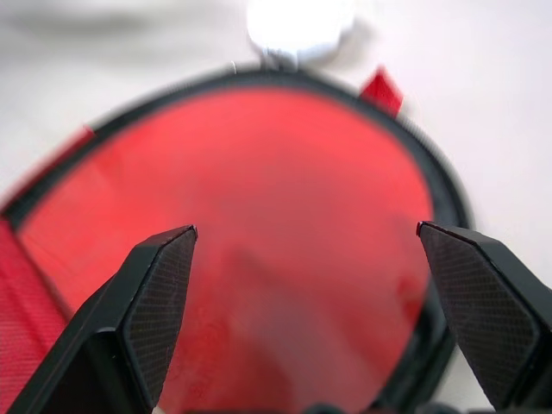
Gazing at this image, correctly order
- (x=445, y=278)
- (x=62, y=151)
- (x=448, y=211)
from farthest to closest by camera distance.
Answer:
(x=62, y=151), (x=448, y=211), (x=445, y=278)

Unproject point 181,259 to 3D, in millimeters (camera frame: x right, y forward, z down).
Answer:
(-24, 90, 14)

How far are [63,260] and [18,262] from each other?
0.028 metres

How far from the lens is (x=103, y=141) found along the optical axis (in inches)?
7.15

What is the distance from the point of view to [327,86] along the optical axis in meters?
0.197

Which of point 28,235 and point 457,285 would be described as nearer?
point 457,285

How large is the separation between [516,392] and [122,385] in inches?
2.87

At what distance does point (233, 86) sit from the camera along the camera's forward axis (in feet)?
0.667

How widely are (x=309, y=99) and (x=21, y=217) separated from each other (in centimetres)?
16.0

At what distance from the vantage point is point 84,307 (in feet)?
0.204

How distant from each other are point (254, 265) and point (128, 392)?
2.14 inches

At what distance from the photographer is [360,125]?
0.546 feet

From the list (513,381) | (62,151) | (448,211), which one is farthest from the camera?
(62,151)

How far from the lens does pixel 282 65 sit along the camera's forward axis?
0.722 feet

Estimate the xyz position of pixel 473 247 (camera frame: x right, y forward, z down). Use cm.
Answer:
(4.6, 7.7, 0.9)

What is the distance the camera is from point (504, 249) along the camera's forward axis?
0.075 meters

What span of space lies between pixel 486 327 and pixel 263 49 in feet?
0.685

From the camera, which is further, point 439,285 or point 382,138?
point 382,138

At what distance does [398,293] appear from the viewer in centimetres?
10.6

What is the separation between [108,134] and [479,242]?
179mm

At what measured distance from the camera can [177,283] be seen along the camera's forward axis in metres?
0.086

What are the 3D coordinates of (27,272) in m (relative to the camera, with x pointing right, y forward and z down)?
(-0.108, 0.149, 0.029)
